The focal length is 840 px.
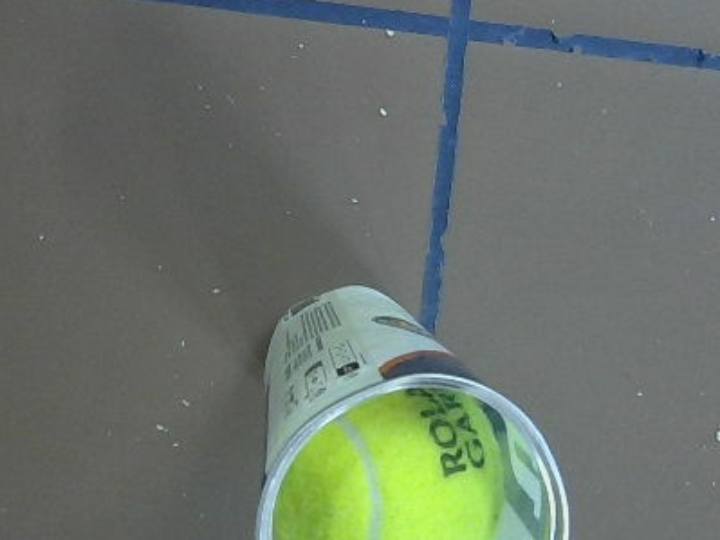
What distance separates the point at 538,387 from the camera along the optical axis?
16.75 inches

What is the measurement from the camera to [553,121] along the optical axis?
0.412 metres

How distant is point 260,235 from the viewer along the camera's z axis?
15.84 inches

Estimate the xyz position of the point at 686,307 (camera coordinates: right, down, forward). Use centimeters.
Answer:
(16.9, 2.0, 43.0)

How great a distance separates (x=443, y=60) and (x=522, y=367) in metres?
0.158

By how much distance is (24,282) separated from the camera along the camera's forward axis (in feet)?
1.289

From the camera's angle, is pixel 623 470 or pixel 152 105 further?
pixel 623 470

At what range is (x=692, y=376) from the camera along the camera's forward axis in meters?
0.434

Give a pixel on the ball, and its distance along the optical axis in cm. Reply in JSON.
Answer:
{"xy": [383, 495], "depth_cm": 24.3}

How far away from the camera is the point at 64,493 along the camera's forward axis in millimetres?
406

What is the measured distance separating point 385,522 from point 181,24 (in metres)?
0.252

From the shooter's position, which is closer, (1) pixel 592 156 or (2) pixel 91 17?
(2) pixel 91 17

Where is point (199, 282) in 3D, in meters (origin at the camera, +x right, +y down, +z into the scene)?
(-0.076, 0.006, 0.402)

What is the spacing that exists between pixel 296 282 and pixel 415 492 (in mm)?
178

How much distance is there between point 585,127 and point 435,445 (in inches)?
8.94

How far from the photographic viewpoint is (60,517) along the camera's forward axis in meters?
0.407

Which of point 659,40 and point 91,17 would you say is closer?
point 91,17

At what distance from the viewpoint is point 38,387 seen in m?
0.399
